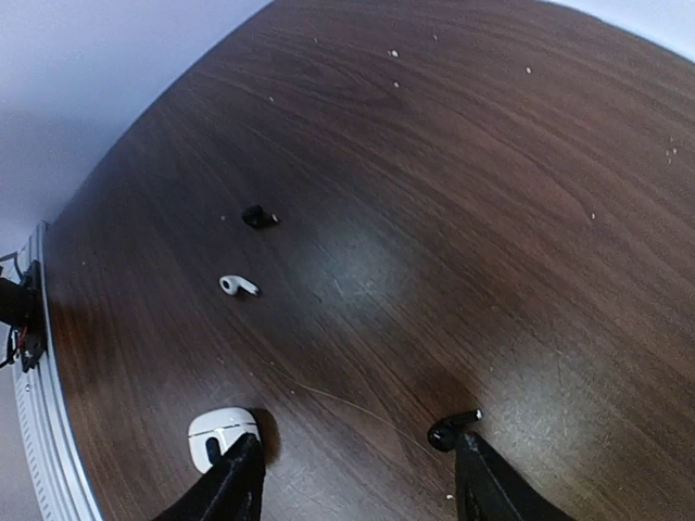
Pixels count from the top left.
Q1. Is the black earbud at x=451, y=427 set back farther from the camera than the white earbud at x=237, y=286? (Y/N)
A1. N

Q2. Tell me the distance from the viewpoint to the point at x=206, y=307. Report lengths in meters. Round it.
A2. about 0.28 m

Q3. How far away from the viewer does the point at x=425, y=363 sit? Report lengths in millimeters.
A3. about 206 mm

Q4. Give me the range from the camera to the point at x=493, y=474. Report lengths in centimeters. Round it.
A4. about 7 cm

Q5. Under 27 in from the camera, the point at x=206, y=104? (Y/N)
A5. Y

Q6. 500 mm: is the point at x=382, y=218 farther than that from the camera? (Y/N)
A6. N

